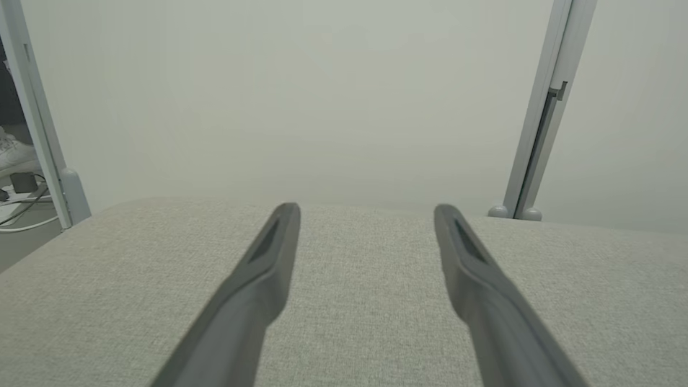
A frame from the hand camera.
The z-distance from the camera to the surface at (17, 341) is 11 in.
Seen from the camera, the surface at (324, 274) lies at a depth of 13 in.
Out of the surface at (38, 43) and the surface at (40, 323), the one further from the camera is the surface at (38, 43).
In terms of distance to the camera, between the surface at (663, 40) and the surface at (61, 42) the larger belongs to the surface at (61, 42).
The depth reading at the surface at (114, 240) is 16 in.
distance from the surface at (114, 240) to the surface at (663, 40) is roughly 35 in
